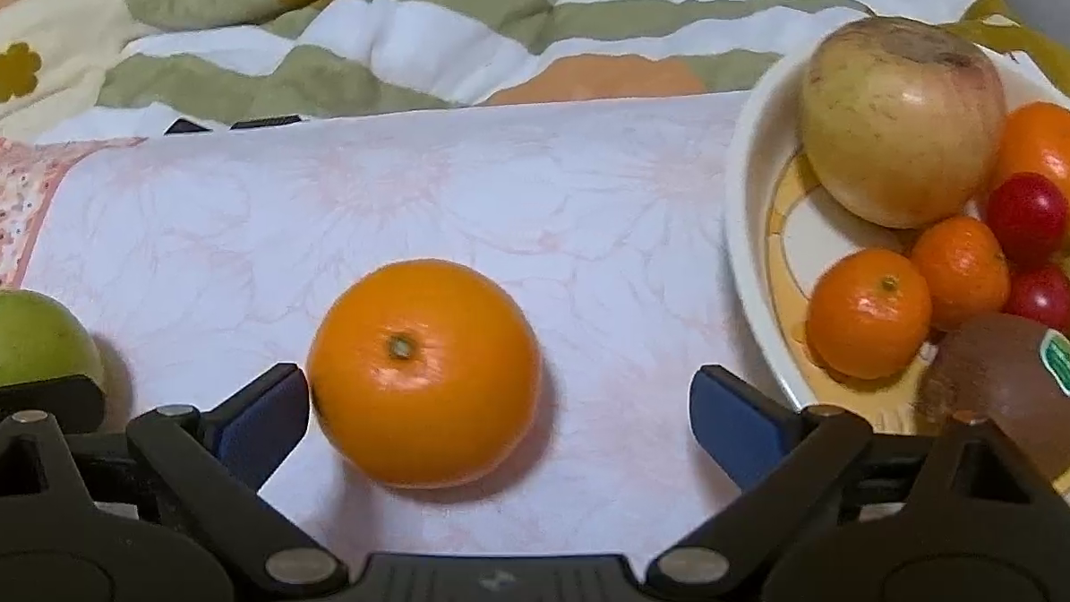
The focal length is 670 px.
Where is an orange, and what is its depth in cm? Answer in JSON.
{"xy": [427, 372], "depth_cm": 14.5}
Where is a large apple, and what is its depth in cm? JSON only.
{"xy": [898, 121], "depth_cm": 16.3}
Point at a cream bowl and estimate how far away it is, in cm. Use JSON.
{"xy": [753, 236], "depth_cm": 18.4}
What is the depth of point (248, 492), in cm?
7.0
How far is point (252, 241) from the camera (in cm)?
22.1
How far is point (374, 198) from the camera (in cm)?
22.8
